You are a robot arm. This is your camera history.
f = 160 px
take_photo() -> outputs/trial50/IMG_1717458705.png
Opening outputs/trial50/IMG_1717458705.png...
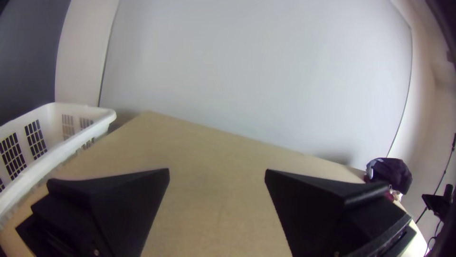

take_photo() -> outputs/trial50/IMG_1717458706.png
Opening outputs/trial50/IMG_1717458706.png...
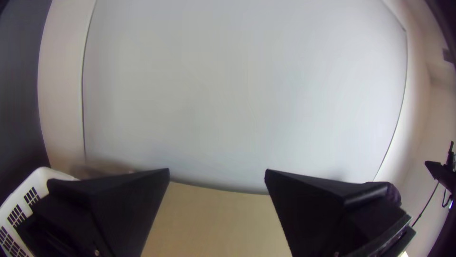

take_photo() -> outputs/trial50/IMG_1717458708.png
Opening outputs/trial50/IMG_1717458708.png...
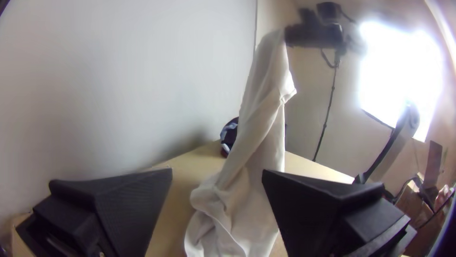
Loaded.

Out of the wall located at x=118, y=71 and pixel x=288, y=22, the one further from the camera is pixel x=288, y=22.
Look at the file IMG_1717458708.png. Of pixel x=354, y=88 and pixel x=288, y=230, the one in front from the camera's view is pixel x=288, y=230.
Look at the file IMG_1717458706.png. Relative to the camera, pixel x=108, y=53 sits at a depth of 490 mm.
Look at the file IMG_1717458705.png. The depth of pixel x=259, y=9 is 489 mm.
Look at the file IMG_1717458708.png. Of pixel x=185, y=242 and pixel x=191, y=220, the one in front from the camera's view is pixel x=185, y=242.
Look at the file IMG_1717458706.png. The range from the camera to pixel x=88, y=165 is 671 mm.
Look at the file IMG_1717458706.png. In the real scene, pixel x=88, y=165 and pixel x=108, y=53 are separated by 589 mm, point to point.
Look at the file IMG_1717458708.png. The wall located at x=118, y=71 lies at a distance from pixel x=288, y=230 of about 621 mm.
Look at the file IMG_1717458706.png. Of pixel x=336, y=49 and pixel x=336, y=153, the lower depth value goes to pixel x=336, y=49.
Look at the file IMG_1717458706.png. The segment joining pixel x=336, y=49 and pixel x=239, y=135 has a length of 563 mm.
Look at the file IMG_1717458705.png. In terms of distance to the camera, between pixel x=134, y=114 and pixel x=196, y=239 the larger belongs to pixel x=134, y=114.
